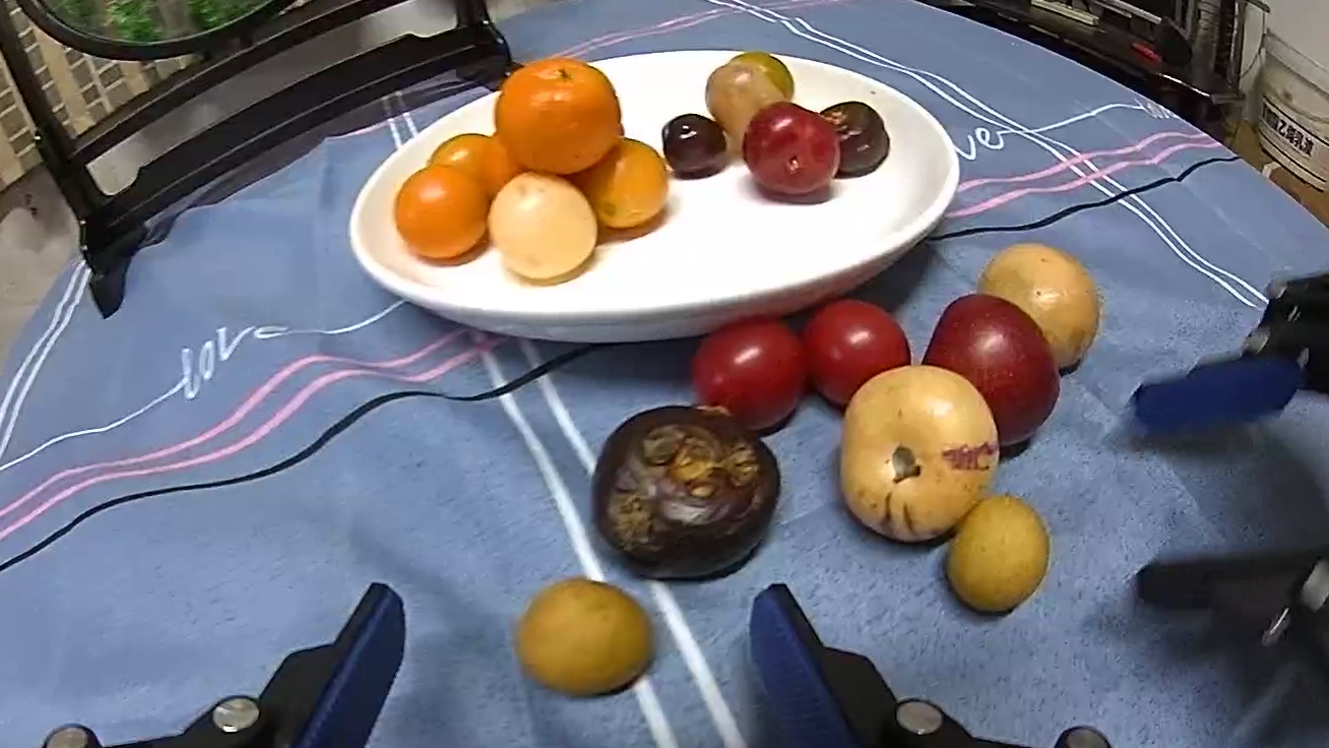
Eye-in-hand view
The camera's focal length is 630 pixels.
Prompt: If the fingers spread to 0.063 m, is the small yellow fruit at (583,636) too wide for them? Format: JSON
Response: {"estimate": false}

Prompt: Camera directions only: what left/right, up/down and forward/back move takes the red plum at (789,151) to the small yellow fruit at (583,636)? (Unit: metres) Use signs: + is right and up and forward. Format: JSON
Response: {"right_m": -0.080, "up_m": -0.147, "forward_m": -0.088}

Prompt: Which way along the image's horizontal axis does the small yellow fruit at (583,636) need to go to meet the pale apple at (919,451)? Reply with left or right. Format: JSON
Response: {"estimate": "right"}

